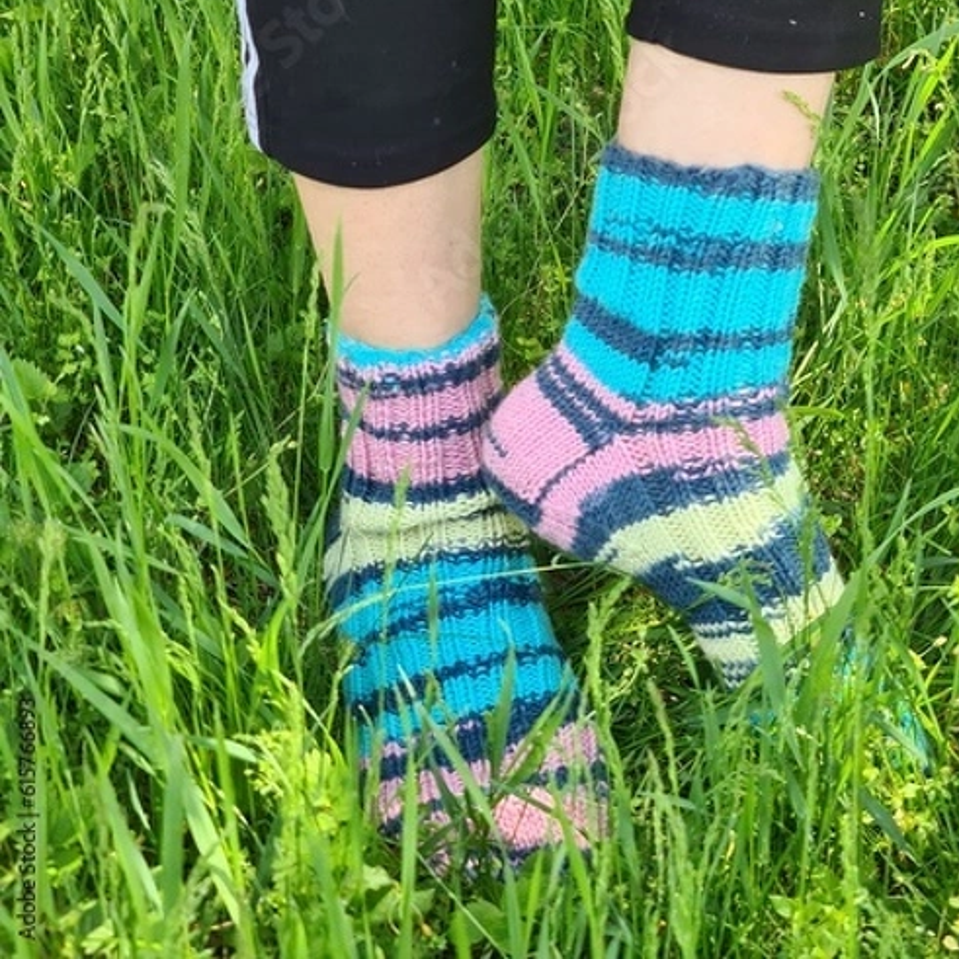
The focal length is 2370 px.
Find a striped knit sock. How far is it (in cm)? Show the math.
Location: (450, 610)
Edge pixels: (391, 352), (508, 860)
Apparent size = sqrt((508 - 391)**2 + (860 - 352)**2) = 521 px
Actual size ~ 23.5 cm
Depth = focal length * actual size / apparent size = 2370 * 23.5 / 521 = 106.9 cm
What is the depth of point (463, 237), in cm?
103.4
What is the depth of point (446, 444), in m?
1.090
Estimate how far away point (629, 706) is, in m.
1.063
